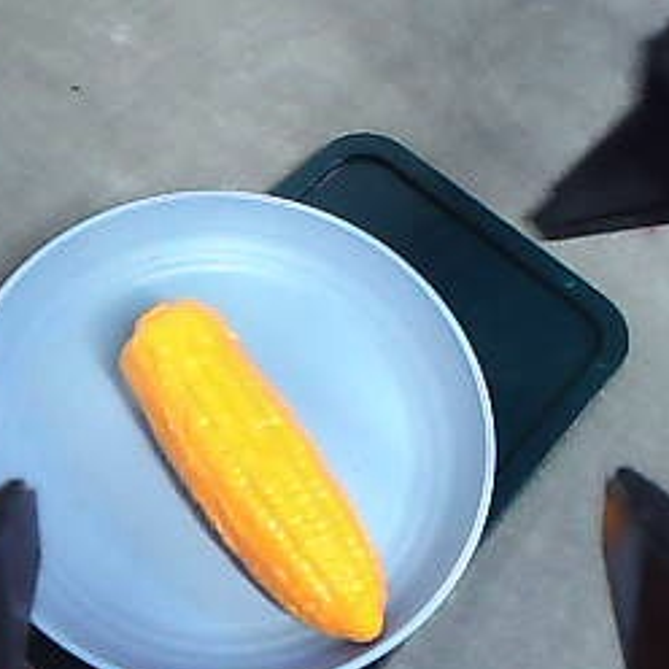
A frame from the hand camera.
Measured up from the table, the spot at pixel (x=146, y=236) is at 24mm.
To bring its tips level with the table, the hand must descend 330mm.
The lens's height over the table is 446mm.
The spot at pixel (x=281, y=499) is 41mm above the table.
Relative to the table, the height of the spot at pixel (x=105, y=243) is 26mm.
